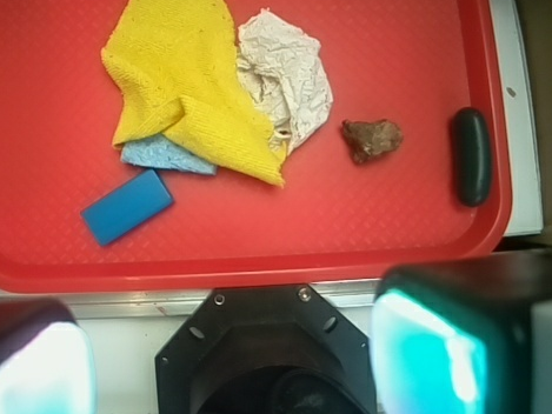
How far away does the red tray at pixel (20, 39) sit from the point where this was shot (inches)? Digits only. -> 10.6
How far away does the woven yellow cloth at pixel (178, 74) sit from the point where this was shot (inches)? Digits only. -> 10.6
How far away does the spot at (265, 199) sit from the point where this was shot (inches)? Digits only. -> 11.4
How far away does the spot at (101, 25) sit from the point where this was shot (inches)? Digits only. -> 10.9
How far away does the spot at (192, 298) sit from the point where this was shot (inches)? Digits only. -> 11.0
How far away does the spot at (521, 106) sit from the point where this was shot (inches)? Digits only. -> 12.9
